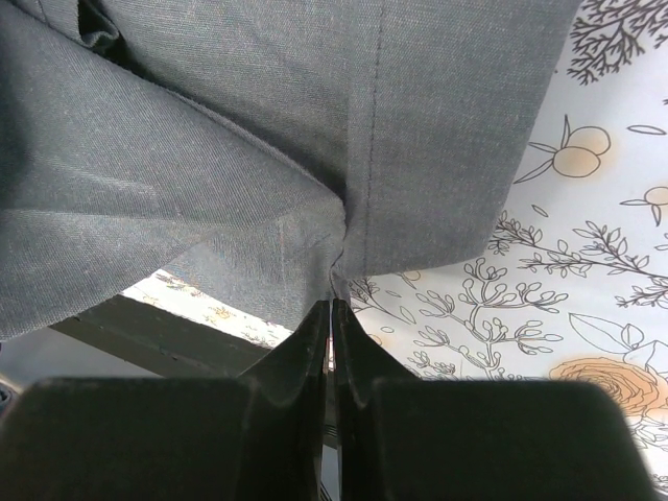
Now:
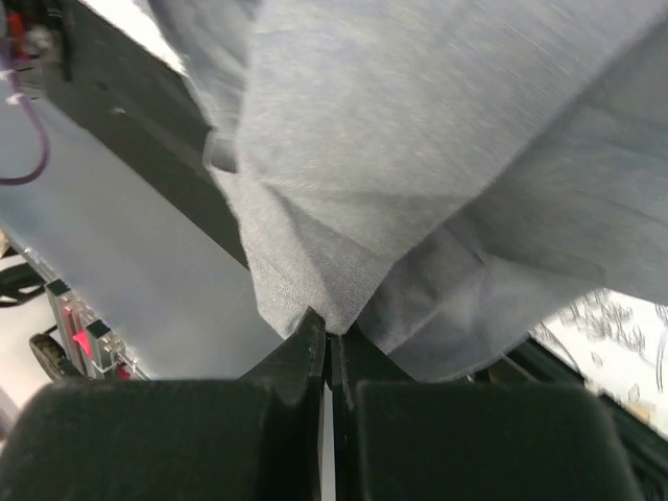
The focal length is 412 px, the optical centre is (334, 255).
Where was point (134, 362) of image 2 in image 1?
hidden
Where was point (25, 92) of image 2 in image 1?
out of view
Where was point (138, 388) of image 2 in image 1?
on the gripper
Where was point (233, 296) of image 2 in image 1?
hidden
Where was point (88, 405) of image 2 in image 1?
on the gripper
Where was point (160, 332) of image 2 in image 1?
hidden
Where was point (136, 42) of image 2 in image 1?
out of view
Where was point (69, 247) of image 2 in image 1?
hidden
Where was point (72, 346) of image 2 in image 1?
hidden
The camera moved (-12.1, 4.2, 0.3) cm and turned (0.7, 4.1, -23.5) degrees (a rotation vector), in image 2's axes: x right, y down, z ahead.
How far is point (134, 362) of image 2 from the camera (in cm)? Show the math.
Match in image 1: hidden, so can't triangulate
Depth ~ 68.4 cm
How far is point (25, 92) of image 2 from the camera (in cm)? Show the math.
Match in image 1: out of view, so can't triangulate
Depth ~ 43.6 cm
